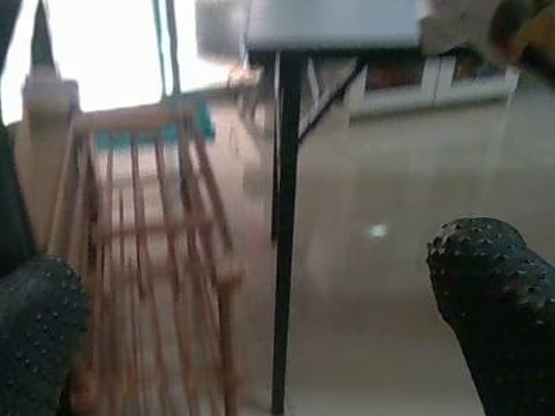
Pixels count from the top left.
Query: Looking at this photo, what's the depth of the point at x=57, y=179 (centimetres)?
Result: 90.4 centimetres
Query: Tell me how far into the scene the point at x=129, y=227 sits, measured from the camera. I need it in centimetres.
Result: 90.9 centimetres
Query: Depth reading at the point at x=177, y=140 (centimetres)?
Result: 101.7 centimetres
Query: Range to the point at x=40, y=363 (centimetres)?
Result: 7.7 centimetres
